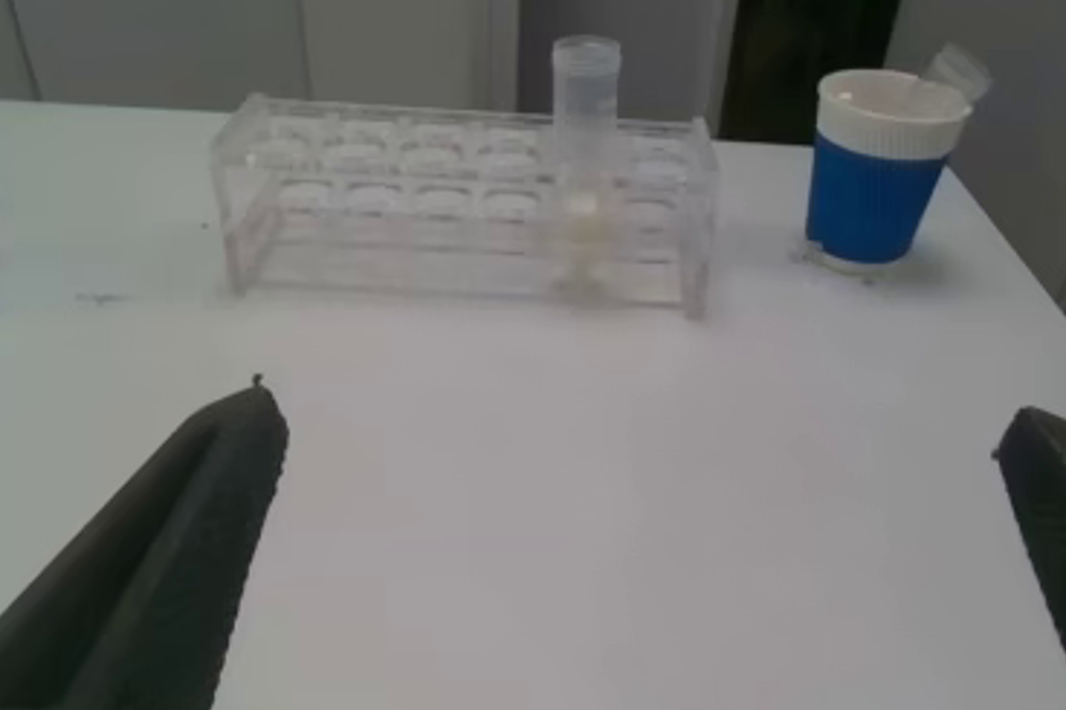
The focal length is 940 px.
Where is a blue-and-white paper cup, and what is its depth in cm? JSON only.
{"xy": [890, 114], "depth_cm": 50.0}
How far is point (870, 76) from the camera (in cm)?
50.6
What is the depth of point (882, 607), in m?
0.33
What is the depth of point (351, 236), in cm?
46.5
